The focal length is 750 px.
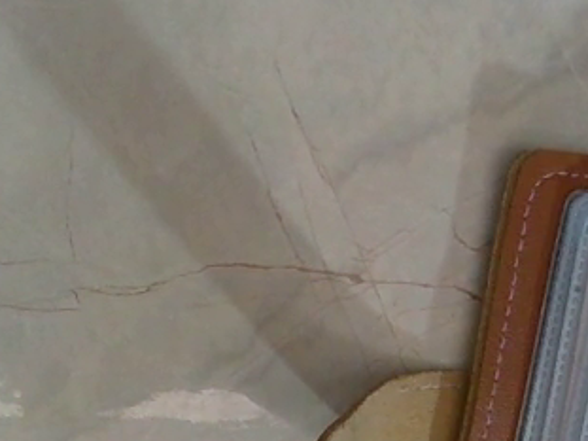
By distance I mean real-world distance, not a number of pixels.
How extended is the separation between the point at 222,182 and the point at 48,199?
1.06 inches

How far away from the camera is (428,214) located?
0.129 m

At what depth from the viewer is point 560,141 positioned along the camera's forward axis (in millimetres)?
131

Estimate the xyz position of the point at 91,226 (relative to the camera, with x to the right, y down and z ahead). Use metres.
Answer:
(-0.032, 0.001, 0.117)

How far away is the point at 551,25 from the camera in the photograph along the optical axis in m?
0.127

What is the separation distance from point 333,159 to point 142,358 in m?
0.046

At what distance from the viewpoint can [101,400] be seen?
0.123 meters

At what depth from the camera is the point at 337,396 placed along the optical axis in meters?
0.132

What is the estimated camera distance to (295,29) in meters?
0.118

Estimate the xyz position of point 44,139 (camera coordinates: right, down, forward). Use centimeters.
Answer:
(-3.8, -1.2, 11.3)

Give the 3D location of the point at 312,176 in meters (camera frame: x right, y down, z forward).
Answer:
(0.003, -0.007, 0.123)

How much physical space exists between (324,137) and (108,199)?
36 mm

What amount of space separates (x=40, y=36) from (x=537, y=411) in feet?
0.343

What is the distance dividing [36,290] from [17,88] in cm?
3.1

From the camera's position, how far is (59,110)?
0.371 feet

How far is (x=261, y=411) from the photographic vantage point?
0.129 m

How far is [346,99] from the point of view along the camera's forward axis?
122 mm

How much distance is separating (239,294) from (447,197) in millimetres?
39
